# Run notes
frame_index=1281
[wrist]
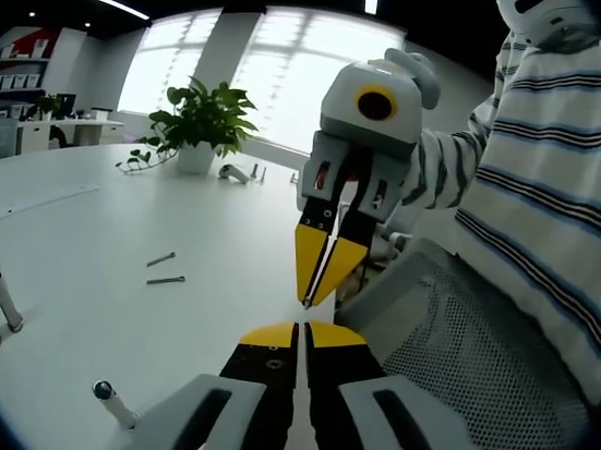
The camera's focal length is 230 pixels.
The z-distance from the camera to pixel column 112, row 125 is 218 cm.
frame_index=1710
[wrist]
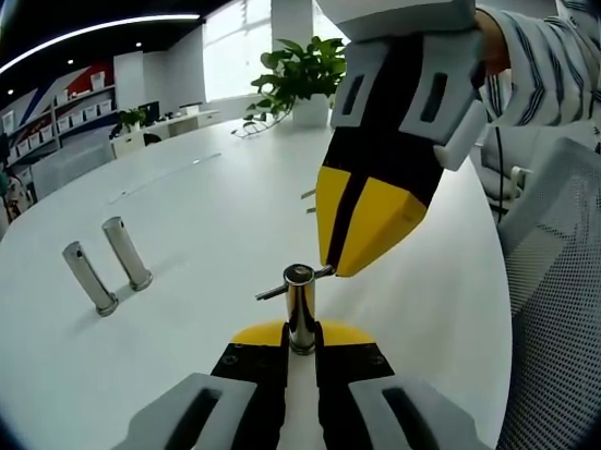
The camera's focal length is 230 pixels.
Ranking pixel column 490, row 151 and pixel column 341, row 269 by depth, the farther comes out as pixel column 490, row 151.
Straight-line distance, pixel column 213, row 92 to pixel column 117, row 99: 234 cm.
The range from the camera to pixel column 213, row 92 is 343 cm.
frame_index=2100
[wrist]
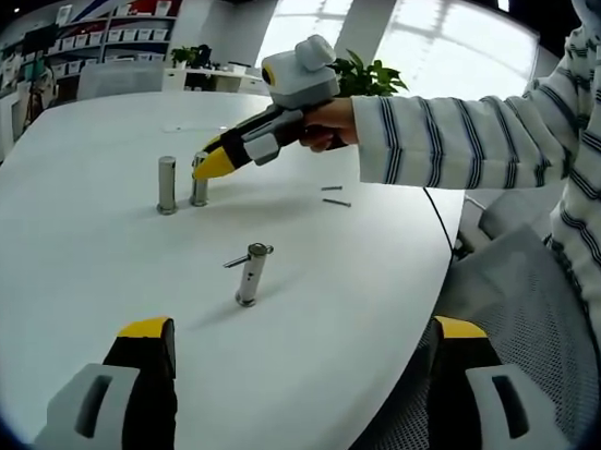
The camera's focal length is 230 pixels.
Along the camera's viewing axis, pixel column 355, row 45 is 221 cm out.
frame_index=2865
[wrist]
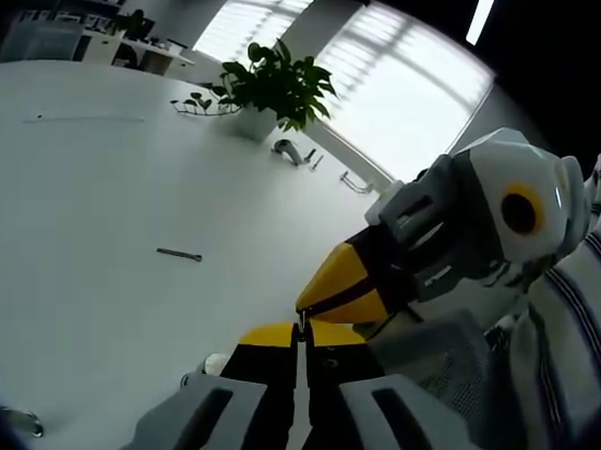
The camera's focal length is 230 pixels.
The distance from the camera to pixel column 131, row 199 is 23 cm.
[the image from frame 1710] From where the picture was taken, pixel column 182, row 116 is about 306 cm away.
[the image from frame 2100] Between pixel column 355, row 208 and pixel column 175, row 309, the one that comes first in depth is pixel column 175, row 309.
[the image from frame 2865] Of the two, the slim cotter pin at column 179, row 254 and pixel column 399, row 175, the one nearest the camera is the slim cotter pin at column 179, row 254.
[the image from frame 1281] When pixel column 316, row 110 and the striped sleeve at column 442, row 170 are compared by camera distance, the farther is pixel column 316, row 110.
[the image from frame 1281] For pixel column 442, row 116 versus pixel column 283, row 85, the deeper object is pixel column 283, row 85.
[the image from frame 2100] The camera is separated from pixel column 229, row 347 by 15 cm.
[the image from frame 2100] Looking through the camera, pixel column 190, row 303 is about 17 cm away.
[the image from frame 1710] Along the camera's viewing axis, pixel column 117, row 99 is 318 cm out.
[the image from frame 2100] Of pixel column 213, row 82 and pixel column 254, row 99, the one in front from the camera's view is pixel column 254, row 99.
